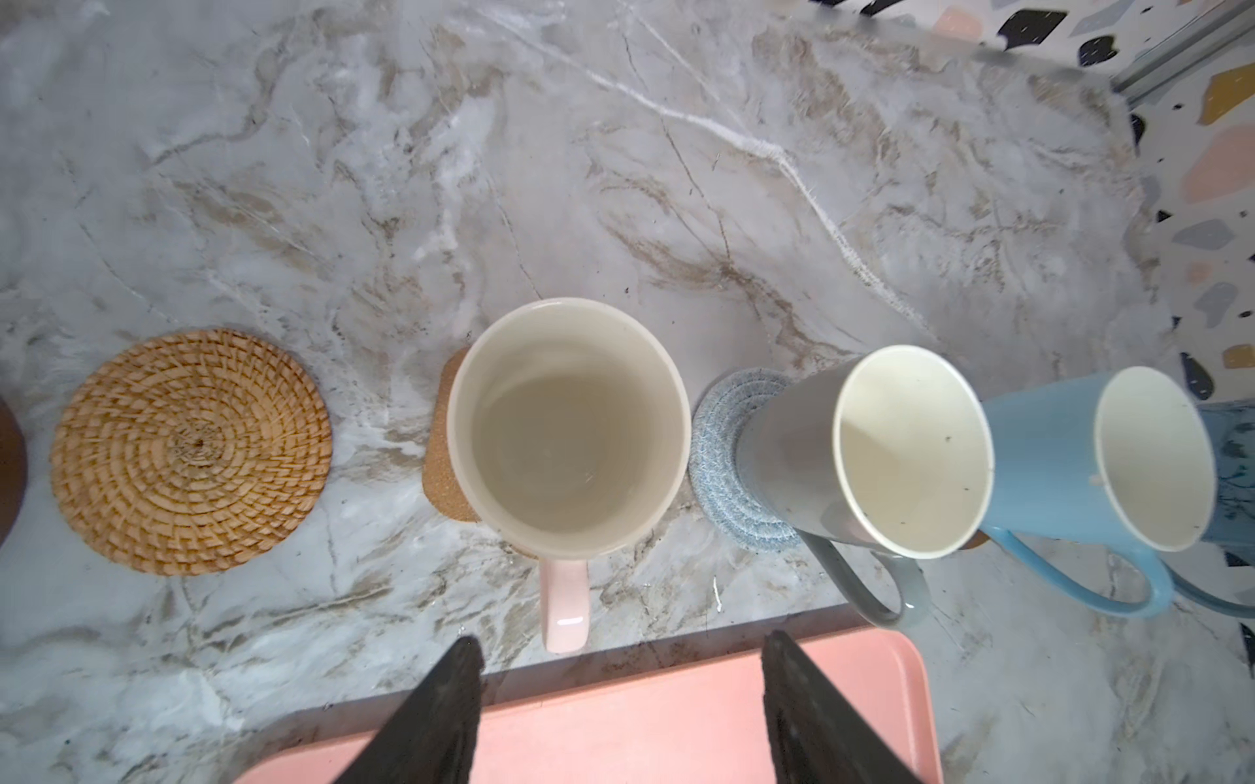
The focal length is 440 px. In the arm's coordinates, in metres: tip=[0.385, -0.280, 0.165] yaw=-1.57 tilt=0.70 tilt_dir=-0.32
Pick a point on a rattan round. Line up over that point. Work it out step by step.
Rattan round: at (190, 451)
Going straight down, the gripper lands at: (569, 606)
Error right in the image ≈ -0.163 m
Error up in the image ≈ 0.055 m
Image right, in the arm's axes = (cos(yaw), sin(yaw)) = (cos(-1.57), sin(-1.57)) = (0.001, -1.000)
Image up, in the arm's axes = (-sin(yaw), cos(yaw)) = (1.000, 0.001)
Move = error right * image right + error up * image up = -0.163 * (0.001, -1.000) + 0.055 * (1.000, 0.001) = (0.055, 0.163) m
New position = tip + move = (0.385, -0.280) + (0.055, 0.163) = (0.440, -0.117) m
Distance to move = sqrt(0.055^2 + 0.163^2) = 0.172 m
Lined up to begin with (within 0.02 m)? 0.172 >= 0.02, so no
